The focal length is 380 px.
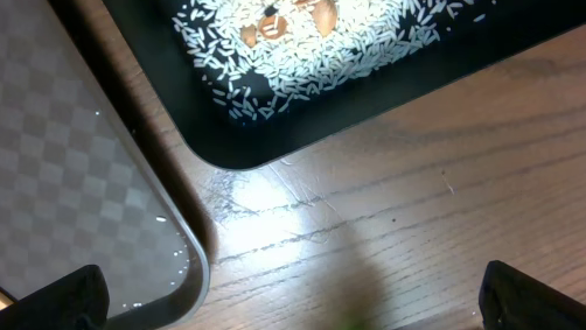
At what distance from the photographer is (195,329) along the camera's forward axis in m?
0.261

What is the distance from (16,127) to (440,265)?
264 mm

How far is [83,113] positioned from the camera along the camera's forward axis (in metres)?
0.201

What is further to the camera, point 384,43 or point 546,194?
point 546,194

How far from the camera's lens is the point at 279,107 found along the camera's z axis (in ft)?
0.662

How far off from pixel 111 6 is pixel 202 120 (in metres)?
0.063

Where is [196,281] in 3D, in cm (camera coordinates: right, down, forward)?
(-6.0, 7.2, 23.4)

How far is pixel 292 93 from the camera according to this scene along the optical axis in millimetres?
199

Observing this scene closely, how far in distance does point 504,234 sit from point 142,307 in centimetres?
23.6

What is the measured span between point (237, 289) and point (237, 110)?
0.122 metres

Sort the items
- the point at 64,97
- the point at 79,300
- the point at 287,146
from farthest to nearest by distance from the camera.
the point at 64,97, the point at 287,146, the point at 79,300

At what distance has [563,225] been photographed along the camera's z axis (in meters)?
0.236

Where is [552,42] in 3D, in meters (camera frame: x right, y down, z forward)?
(0.133, -0.063, 0.194)

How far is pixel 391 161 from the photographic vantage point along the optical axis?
21.8cm

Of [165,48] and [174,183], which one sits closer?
[165,48]

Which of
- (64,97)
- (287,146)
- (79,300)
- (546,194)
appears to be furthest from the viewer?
(546,194)

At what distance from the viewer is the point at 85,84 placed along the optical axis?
19.5cm

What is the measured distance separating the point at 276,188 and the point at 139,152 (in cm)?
7.9

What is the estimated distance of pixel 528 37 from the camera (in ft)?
0.532

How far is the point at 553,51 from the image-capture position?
19.6 cm

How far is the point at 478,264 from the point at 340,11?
0.590ft

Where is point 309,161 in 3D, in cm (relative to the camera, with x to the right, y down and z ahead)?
(1.0, -0.2, 21.7)

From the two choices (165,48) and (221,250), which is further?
(221,250)
